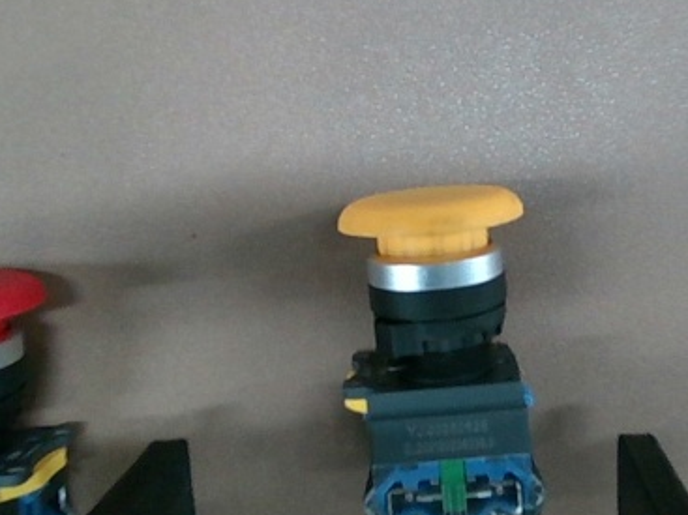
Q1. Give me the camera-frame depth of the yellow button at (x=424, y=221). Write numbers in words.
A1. fifteen centimetres

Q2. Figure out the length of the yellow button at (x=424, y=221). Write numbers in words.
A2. four centimetres

